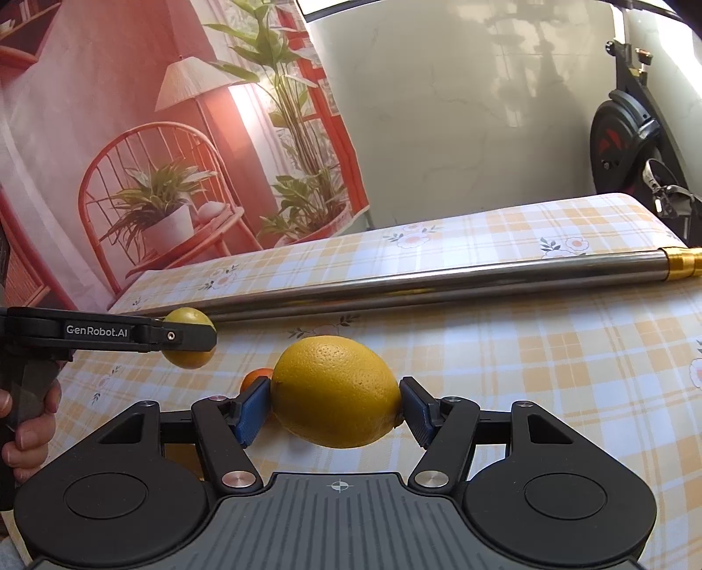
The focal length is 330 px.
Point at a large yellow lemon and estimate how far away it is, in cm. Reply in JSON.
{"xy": [336, 390], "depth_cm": 11.8}
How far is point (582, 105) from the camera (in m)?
0.822
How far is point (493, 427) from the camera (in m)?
0.082
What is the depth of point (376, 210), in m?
1.278
